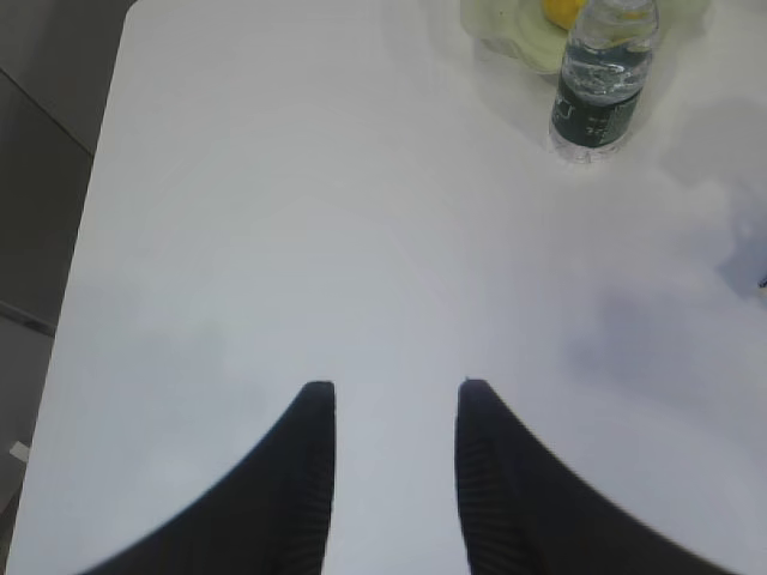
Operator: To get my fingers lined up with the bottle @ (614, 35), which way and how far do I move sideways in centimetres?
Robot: right 14.3
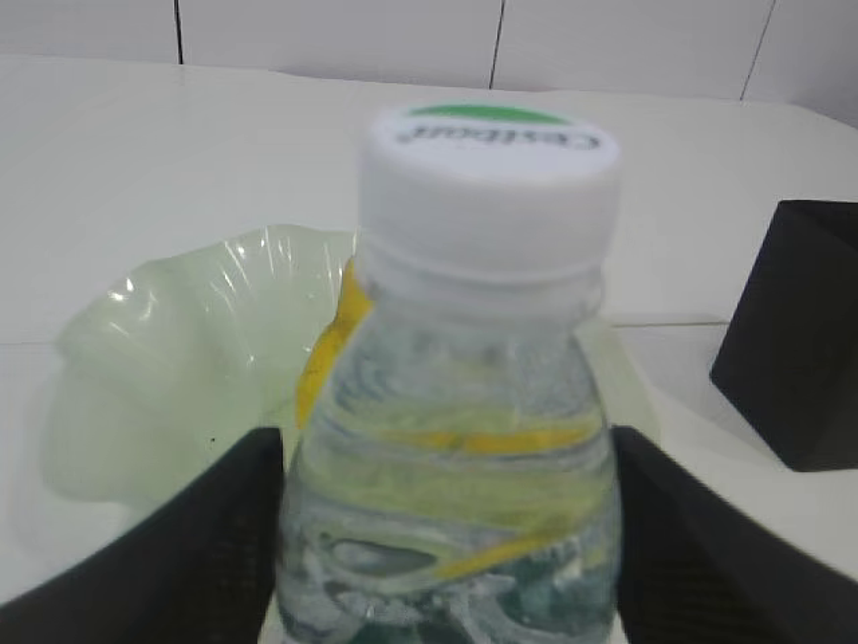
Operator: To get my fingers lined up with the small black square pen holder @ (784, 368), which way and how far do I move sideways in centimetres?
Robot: right 15.8
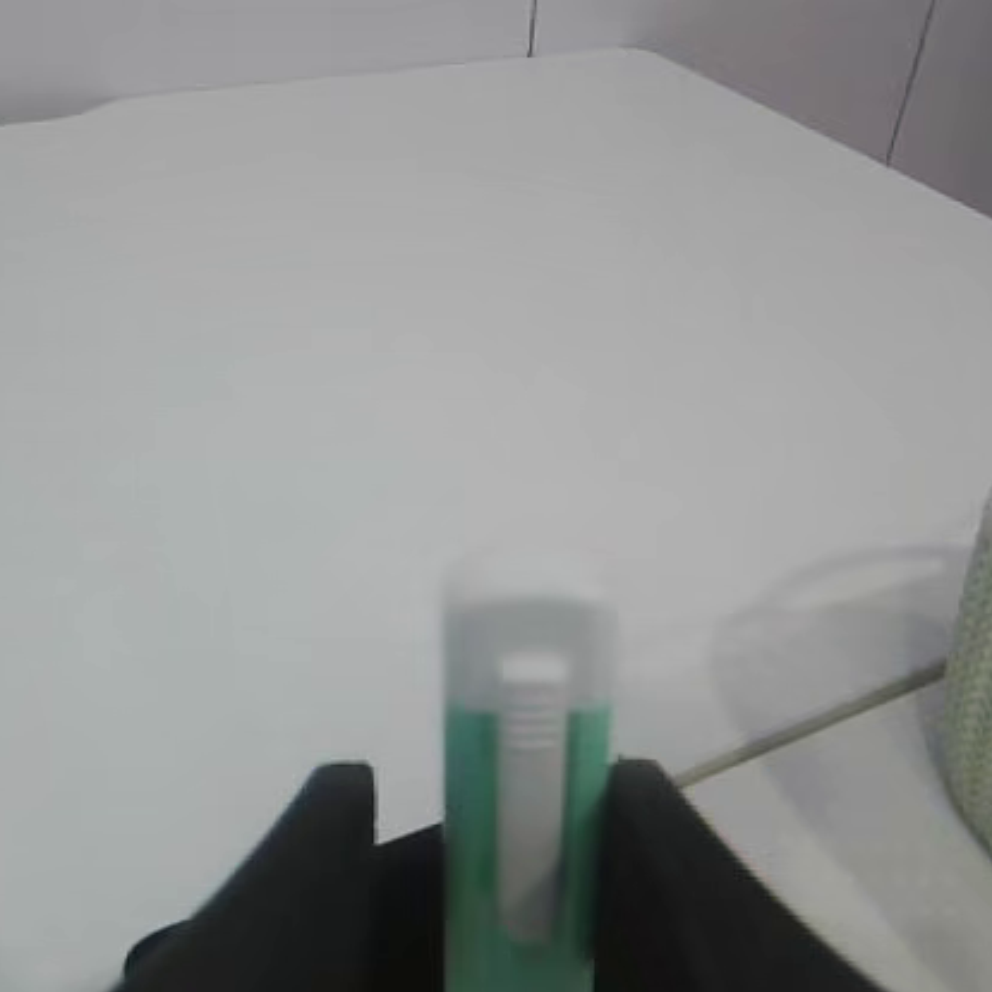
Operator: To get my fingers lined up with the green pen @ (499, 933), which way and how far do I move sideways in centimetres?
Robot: right 0.1
